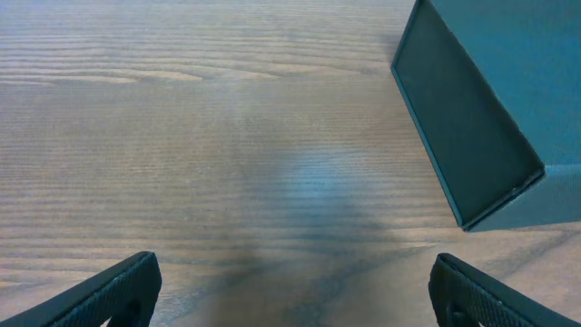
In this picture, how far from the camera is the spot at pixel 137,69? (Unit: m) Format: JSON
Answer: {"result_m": 0.29}
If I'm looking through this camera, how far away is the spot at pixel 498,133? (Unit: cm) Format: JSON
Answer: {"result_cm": 17}
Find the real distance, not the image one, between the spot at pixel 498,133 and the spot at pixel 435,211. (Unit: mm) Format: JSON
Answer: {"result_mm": 74}
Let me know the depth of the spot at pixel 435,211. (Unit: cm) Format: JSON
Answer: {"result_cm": 22}
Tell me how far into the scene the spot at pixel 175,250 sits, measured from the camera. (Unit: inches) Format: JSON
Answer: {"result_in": 8}
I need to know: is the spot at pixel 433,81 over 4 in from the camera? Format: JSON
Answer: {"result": true}
